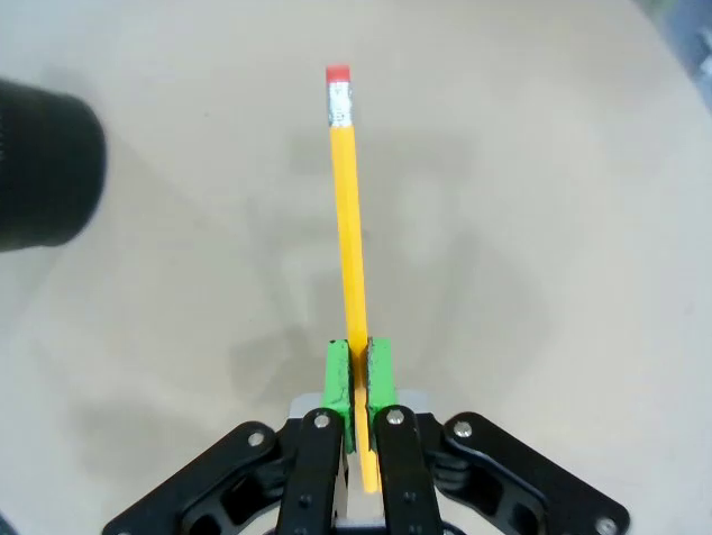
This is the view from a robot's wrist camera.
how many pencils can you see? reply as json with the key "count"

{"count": 1}

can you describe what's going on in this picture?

a black gripper with green pads on its fingertips is holding a yellow pencil with its red eraser end pointing away from the gripper. below it is a plain, light-coloured surface with soft shadows on it. a black cylindrical object is partly in view on the left.

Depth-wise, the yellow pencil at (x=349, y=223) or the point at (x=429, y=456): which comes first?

the point at (x=429, y=456)

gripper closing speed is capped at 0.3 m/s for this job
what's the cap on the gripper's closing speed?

the closing speed is capped at 0.3 m/s.

